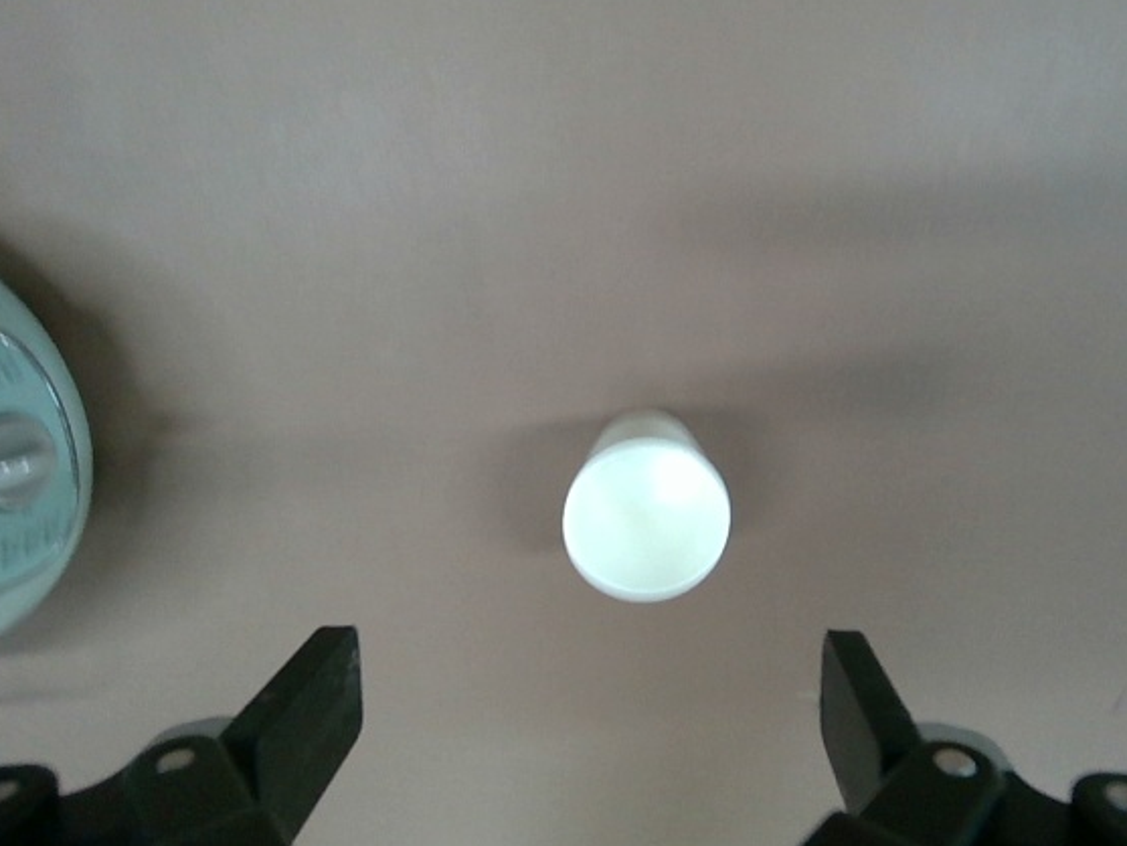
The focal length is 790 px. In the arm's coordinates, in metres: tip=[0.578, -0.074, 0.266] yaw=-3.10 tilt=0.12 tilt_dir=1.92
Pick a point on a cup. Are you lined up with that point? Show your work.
Cup: pixel (648, 513)
Spot straight below the gripper: (601, 388)
Gap right in the picture ≈ 0.020 m
Gap up in the picture ≈ -0.038 m
Picture right, in the arm's axes = (cos(yaw), sin(yaw)) = (cos(-3.10), sin(-3.10)) = (-0.999, -0.042)
Picture up, in the arm's axes = (-sin(yaw), cos(yaw)) = (0.042, -0.999)
Move = gap right × picture right + gap up × picture up = 0.020 × (-0.999, -0.042) + (-0.038) × (0.042, -0.999) = (-0.022, 0.037) m
Target = tip + move = (0.578, -0.074) + (-0.022, 0.037) = (0.556, -0.037) m
Length of the move = √((-0.022)² + 0.037²) = 0.043 m
Lined up (within 0.02 m)? 0.043 ≥ 0.02, so no
